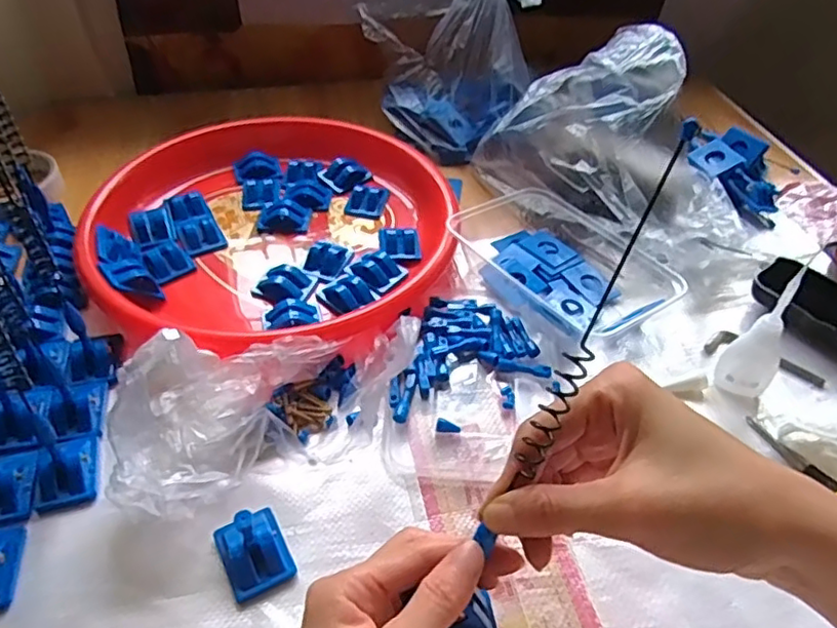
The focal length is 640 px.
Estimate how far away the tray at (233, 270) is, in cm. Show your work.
Opposite edges: (74, 236), (456, 243)
Physical size ~ 31.8 cm
Size in the image = sqrt((456 - 74)**2 + (243 - 236)**2) = 382 px
Depth = focal length * physical size / size in the image = 640 * 31.8 / 382 = 53.3 cm
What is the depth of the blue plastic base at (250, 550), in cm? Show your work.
Opposite edges: (237, 512), (270, 590)
Physical size ~ 4.6 cm
Size in the image = sqrt((270 - 237)**2 + (590 - 512)**2) = 85 px
Depth = focal length * physical size / size in the image = 640 * 4.6 / 85 = 34.6 cm
